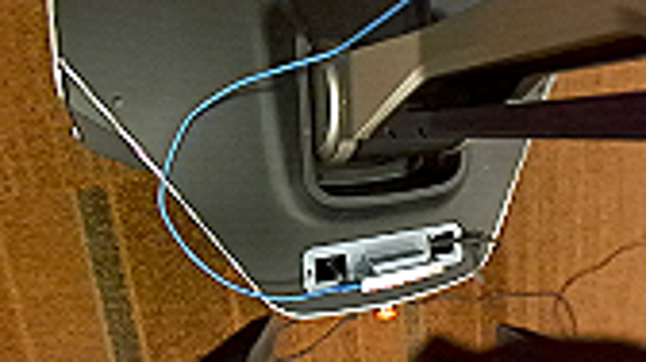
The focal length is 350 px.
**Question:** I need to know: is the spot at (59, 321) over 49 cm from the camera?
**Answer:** Yep

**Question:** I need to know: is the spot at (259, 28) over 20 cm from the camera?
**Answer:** Yep

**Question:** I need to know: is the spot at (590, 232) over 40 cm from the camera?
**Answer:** Yep

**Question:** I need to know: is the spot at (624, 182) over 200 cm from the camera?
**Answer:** Nope

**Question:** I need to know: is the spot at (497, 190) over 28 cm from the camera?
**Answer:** Yep

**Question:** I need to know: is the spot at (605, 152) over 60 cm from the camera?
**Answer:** Yep

